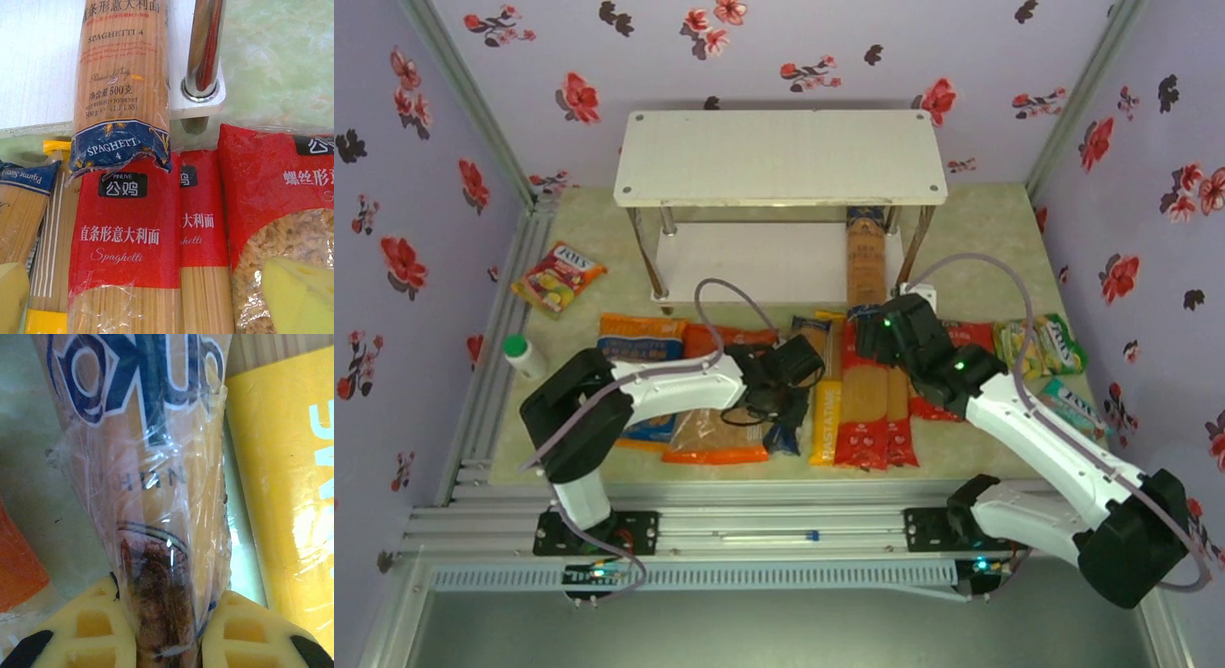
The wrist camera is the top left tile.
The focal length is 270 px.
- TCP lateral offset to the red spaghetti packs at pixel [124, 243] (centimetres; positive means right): -1.3
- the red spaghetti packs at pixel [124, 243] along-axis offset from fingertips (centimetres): 9.1
